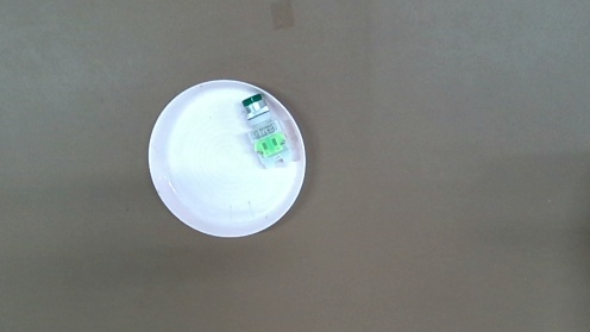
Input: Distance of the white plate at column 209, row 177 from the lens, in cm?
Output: I'd estimate 56 cm.
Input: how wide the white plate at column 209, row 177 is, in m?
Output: It's about 0.18 m across.
